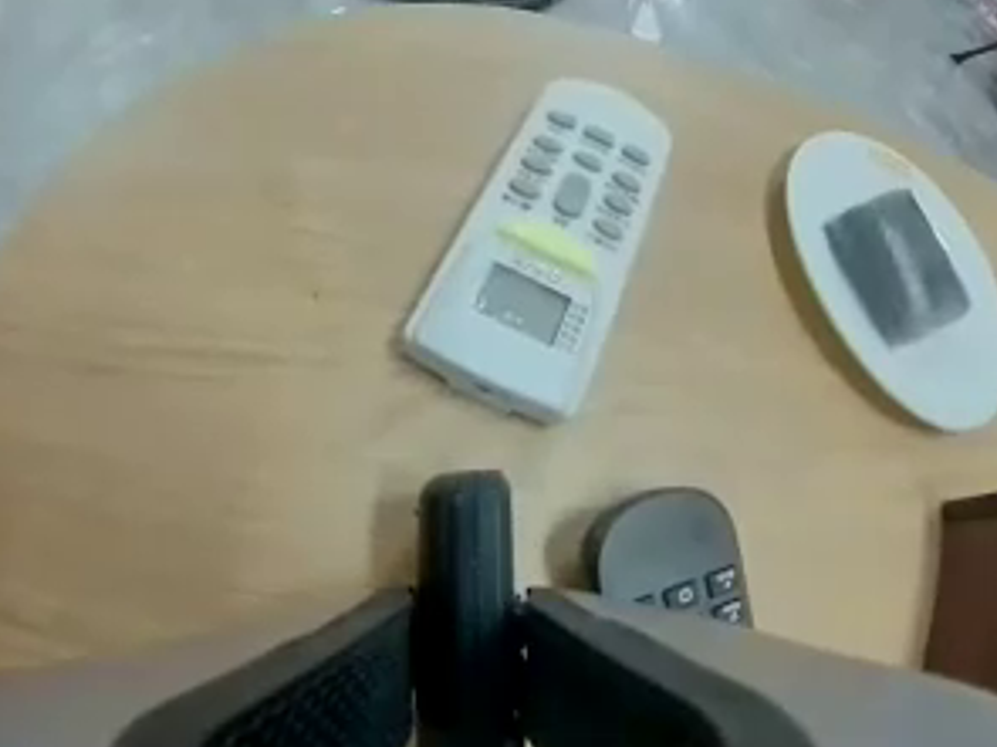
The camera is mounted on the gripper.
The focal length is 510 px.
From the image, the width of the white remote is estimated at 51 mm.
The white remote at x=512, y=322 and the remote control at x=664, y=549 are 73 mm apart.
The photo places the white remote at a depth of 140 mm.
